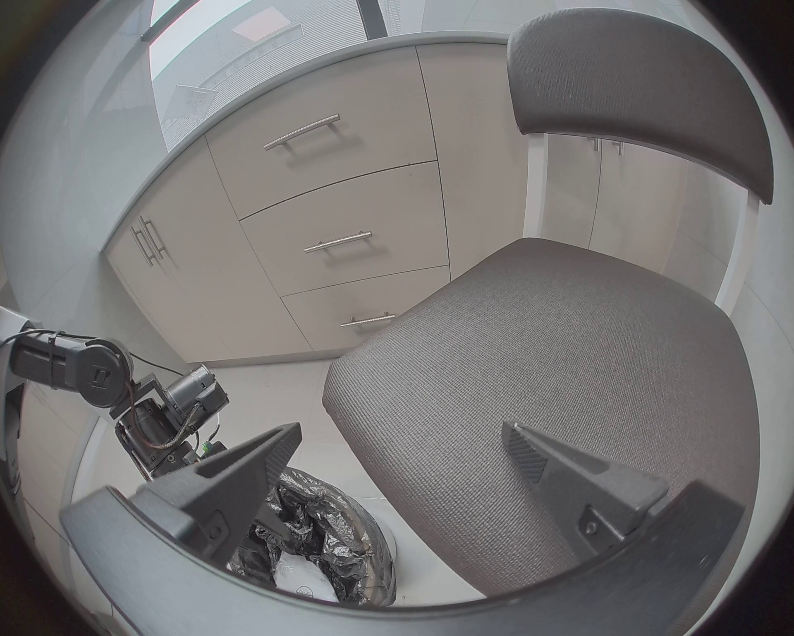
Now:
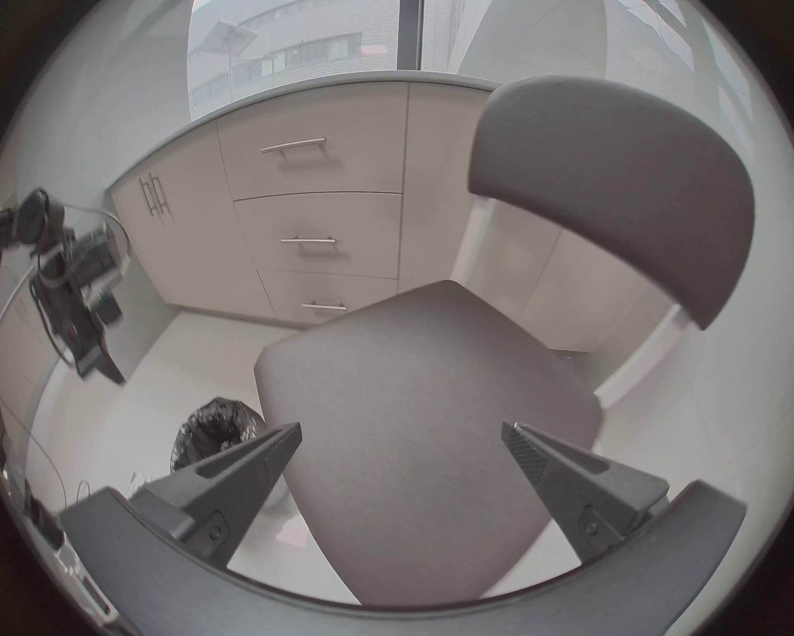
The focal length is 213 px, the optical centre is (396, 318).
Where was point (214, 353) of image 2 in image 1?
[249, 405]
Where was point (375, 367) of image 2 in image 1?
[536, 337]
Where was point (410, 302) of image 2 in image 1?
[508, 261]
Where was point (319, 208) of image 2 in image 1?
[343, 200]
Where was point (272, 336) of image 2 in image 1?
[310, 373]
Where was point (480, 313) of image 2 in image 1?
[584, 255]
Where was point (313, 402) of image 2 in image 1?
[477, 424]
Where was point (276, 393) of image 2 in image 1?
[391, 432]
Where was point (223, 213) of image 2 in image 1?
[230, 240]
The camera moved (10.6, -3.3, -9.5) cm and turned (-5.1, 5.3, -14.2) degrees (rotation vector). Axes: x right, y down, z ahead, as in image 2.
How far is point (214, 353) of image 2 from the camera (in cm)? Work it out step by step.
In image 1: (249, 405)
Lens distortion: too large to triangulate
Depth ≈ 74.2 cm
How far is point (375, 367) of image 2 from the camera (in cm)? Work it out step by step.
In image 1: (536, 337)
Lens distortion: too large to triangulate
Depth ≈ 24.1 cm
